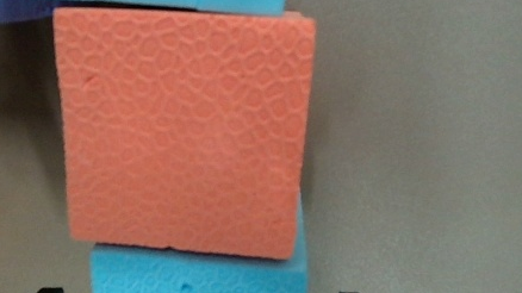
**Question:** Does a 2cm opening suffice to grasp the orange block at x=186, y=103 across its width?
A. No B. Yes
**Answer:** A.

